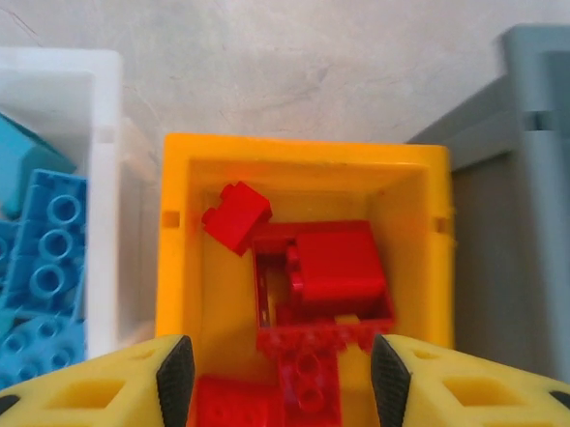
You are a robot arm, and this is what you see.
1. Seen from the camera, which is farther off, the point at x=467, y=300 or the point at x=150, y=296?
point at x=150, y=296
2. Give me the range from the camera to the point at x=299, y=394. I need it in cm. Leave out the unit.
19.4
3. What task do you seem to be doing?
Probably sorting toy bricks by colour into bins.
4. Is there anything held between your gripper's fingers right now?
No, nothing seems to be gripped.
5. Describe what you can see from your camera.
I'm looking down into a bin in the middle that holds several red toy bricks, with another bin of blue bricks on the left and a grey one on the right. The bins rest on a pale, mottled grey surface. Two yellow gripper fingers with dark tips reach in from the bottom corners.
6. If I'm looking through this camera, how far away is the orange bin at x=295, y=155? I need it in cm. Leave out the unit.
15.4
